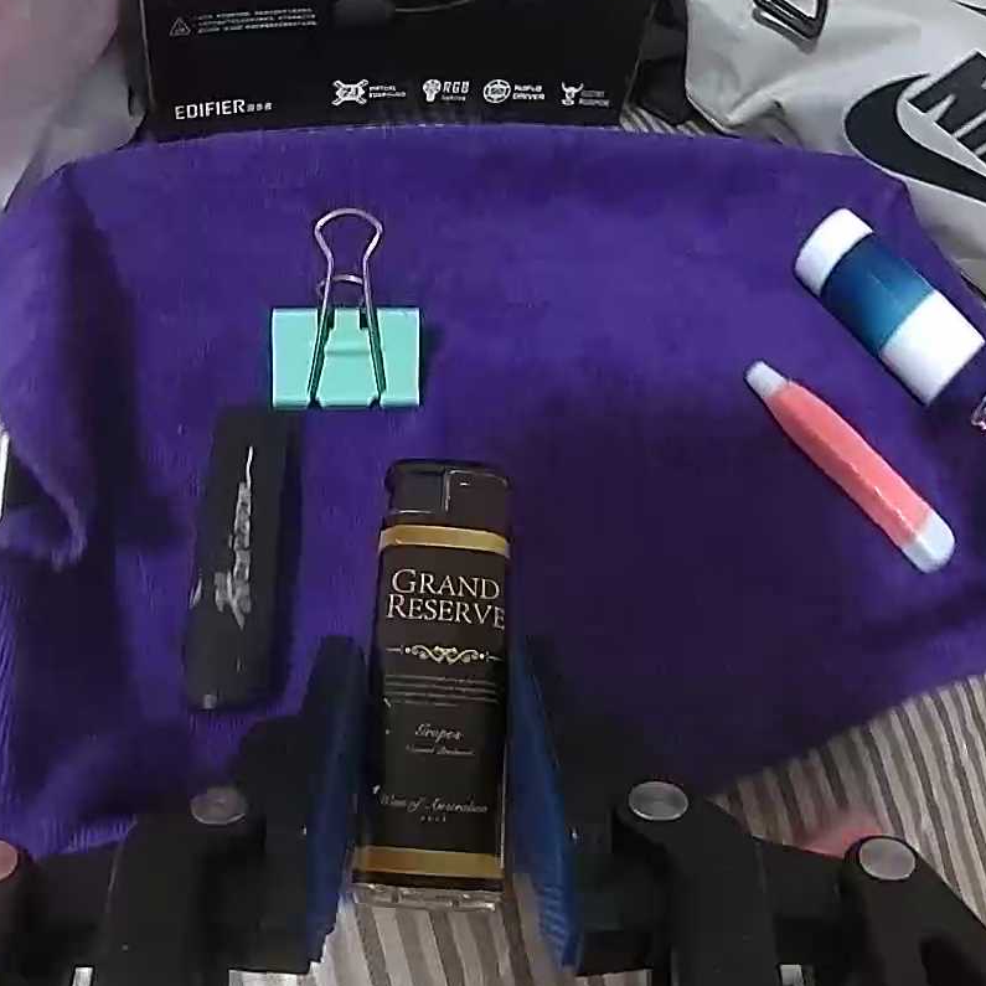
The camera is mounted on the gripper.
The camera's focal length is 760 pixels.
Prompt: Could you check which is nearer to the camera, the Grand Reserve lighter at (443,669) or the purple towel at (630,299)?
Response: The Grand Reserve lighter is closer to the camera.

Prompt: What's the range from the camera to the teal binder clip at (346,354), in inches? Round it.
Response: Estimated at 8 in.

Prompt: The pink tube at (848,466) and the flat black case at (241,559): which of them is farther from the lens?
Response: The pink tube is further away.

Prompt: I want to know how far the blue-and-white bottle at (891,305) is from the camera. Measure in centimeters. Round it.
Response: The camera is 23 cm from the blue-and-white bottle at (891,305).

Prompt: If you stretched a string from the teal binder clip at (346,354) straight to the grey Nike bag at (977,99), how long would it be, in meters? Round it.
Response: Just about 0.28 m.

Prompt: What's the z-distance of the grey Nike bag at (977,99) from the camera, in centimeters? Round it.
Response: 23 cm.

